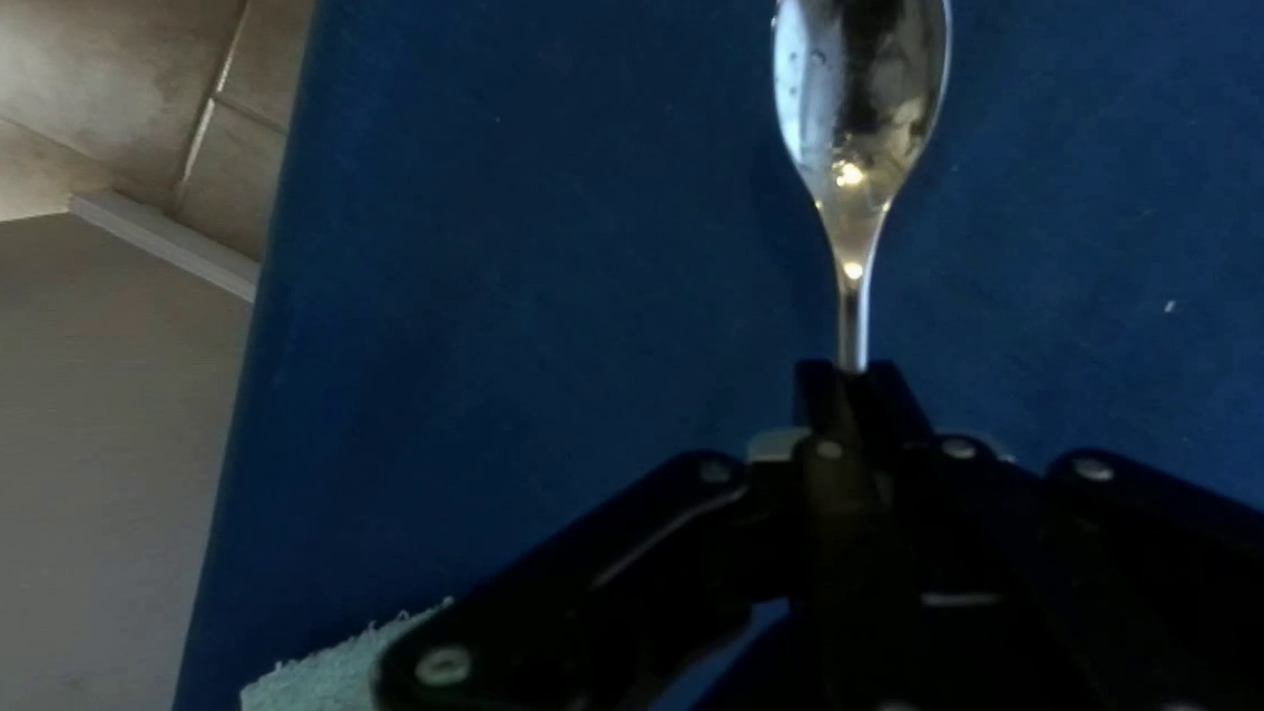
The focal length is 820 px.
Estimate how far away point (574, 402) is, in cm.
21.1
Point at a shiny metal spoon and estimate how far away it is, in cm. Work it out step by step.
Pixel: (861, 55)
Opposite edges: (783, 139), (930, 139)
Apparent size = 930 - 783 = 147 px
True size ≈ 2.8 cm
Depth = focal length · true size / apparent size = 820 · 2.8 / 147 = 15.6 cm
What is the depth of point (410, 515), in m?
0.22
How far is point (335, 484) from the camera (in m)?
0.22
